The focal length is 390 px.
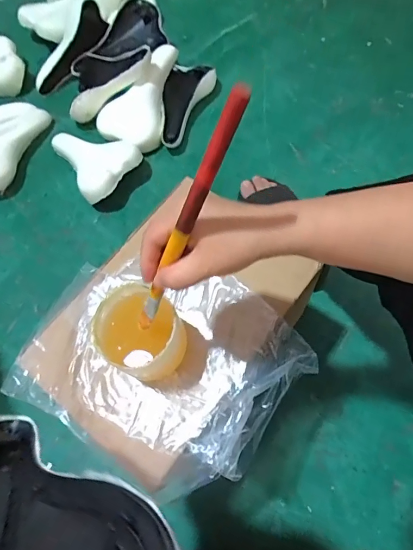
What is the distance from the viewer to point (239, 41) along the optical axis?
3.457 ft

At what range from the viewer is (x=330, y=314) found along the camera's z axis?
0.736 m

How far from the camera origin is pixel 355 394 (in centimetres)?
69.4

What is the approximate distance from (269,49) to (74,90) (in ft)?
1.688

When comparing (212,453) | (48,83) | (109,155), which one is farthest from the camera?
(48,83)

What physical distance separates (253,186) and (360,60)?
0.498 m

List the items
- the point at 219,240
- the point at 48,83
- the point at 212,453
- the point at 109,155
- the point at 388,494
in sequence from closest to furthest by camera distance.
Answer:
the point at 219,240, the point at 212,453, the point at 388,494, the point at 109,155, the point at 48,83

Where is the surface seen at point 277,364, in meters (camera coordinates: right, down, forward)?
(0.087, 0.110, 0.481)

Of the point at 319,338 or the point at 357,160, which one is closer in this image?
the point at 319,338

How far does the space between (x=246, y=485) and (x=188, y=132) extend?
29.40 inches

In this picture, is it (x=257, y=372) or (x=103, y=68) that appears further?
(x=103, y=68)

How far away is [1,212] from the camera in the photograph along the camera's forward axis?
2.962 ft

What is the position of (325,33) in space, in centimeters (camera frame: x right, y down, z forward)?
(31.0, -63.2, 102.8)

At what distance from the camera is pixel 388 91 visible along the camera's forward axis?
0.951 m

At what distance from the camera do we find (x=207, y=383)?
1.570ft

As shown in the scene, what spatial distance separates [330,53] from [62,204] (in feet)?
2.526

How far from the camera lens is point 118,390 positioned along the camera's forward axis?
486mm

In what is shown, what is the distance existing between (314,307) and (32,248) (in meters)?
0.604

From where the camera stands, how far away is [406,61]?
3.187 ft

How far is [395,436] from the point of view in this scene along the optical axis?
2.177 ft

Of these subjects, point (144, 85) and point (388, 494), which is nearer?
point (388, 494)

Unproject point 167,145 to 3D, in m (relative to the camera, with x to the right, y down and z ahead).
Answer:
(-0.091, -0.298, 0.906)

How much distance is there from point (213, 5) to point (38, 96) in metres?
0.539
